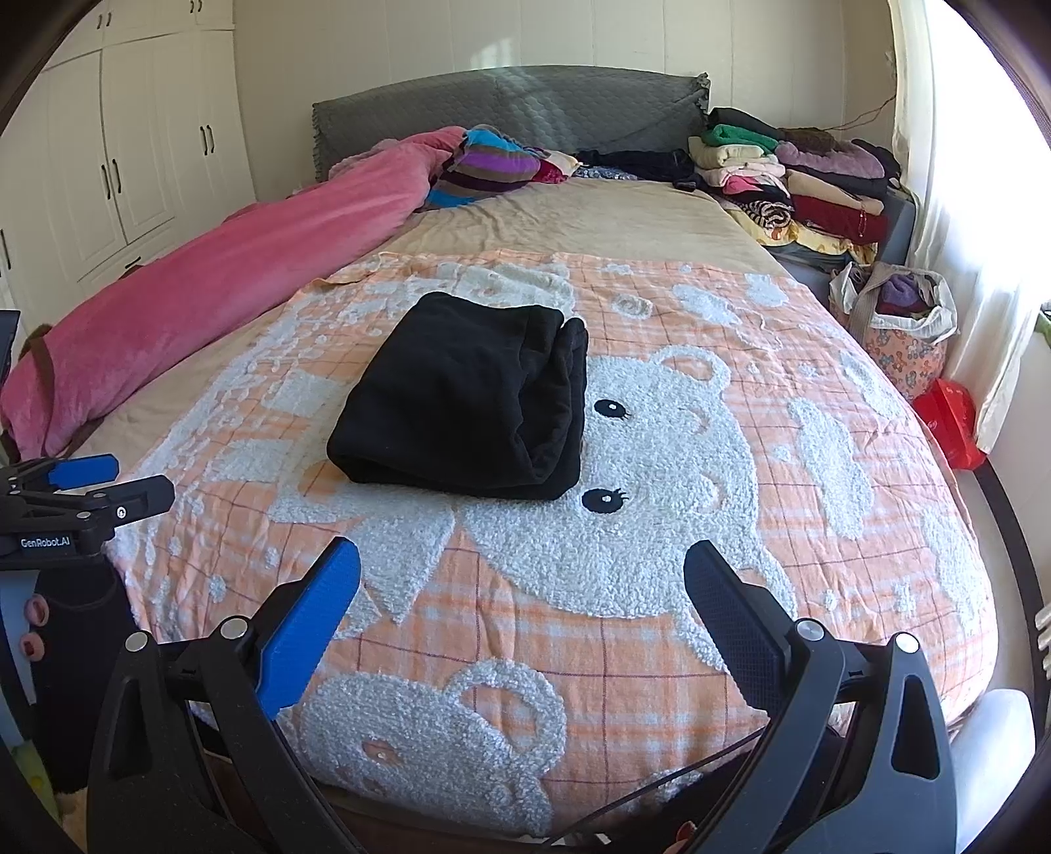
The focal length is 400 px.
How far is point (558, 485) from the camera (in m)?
0.294
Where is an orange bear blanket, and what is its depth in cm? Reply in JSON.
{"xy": [657, 657], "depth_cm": 21.5}
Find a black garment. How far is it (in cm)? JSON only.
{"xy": [467, 408], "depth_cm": 29.7}
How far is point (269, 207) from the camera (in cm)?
66.4
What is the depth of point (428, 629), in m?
0.235
